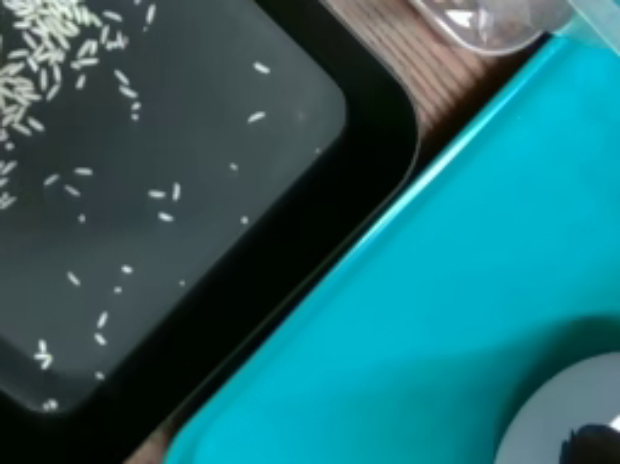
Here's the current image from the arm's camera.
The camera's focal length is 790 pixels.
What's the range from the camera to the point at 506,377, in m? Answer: 0.337 m or so.
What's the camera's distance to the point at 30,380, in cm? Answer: Looks like 28.7 cm.
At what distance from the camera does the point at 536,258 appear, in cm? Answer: It's 32.2 cm away.
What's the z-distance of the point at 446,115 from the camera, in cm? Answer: It's about 29.7 cm away.
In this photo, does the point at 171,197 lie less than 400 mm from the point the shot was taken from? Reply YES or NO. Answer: YES
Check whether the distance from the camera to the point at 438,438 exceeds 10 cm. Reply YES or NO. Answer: YES
